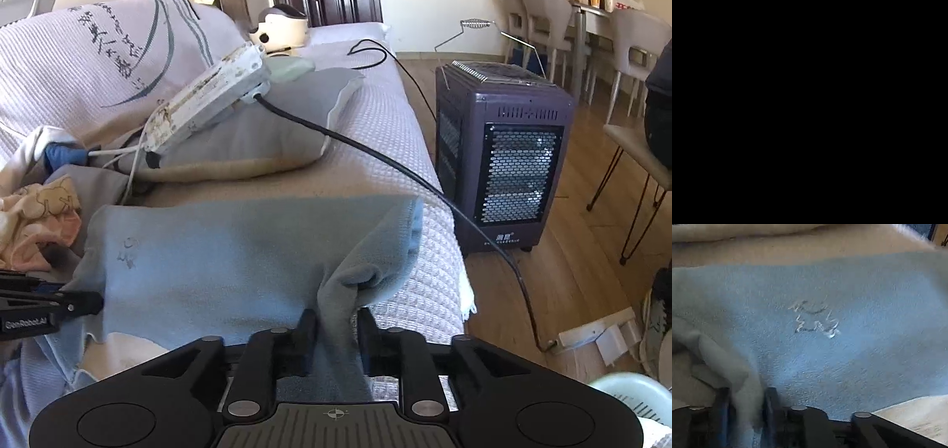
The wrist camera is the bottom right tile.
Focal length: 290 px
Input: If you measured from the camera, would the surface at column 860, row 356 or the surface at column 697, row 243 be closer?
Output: The surface at column 860, row 356.
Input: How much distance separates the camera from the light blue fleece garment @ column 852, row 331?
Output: About 0.177m.
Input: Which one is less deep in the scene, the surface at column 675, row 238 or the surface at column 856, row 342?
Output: The surface at column 856, row 342.
